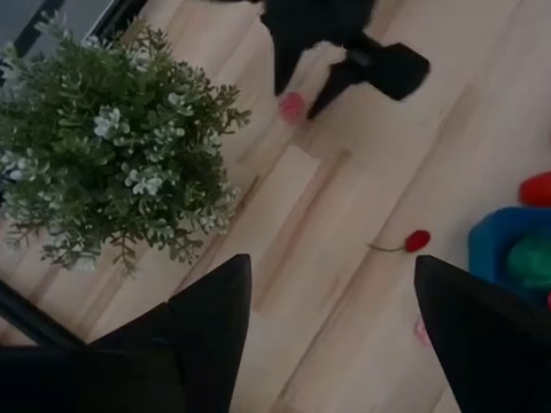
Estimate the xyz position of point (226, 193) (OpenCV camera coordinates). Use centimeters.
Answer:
(-3.7, -1.0, 29.4)

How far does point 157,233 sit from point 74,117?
0.309 feet

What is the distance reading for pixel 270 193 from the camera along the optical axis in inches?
16.35

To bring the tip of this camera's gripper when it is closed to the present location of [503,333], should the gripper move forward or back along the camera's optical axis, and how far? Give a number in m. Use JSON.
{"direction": "back", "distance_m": 0.043}

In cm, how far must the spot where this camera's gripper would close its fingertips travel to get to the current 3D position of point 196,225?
19.3

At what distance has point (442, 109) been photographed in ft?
1.324

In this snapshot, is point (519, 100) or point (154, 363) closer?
point (154, 363)

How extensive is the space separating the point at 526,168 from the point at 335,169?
0.206 meters

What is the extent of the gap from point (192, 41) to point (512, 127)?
0.382 metres

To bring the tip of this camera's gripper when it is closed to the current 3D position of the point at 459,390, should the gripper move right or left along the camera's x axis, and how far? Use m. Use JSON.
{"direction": "right", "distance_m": 0.024}

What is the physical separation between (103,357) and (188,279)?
38.7 centimetres

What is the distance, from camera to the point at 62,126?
22.3 centimetres

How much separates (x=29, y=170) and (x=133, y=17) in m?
0.325

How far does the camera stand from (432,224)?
15.26 inches

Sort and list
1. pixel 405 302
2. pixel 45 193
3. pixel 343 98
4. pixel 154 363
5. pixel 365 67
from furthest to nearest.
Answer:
pixel 343 98 > pixel 405 302 > pixel 365 67 > pixel 45 193 > pixel 154 363

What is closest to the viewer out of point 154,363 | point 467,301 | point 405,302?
point 154,363

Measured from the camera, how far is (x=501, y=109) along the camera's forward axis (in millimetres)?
395

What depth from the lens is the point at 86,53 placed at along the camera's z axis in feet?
0.768

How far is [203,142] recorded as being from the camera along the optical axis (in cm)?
26.8

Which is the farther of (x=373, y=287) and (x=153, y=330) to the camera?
(x=373, y=287)

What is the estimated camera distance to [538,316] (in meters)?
0.065

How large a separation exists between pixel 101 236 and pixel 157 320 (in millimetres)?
229

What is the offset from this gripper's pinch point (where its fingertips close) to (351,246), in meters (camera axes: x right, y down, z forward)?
(0.065, 0.022, 0.288)

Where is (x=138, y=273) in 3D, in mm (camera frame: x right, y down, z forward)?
(-152, 75, 423)

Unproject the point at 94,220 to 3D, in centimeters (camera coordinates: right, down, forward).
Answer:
(-12.5, 1.0, 26.5)

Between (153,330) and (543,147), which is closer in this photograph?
(153,330)

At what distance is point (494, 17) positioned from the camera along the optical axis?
41.4 centimetres
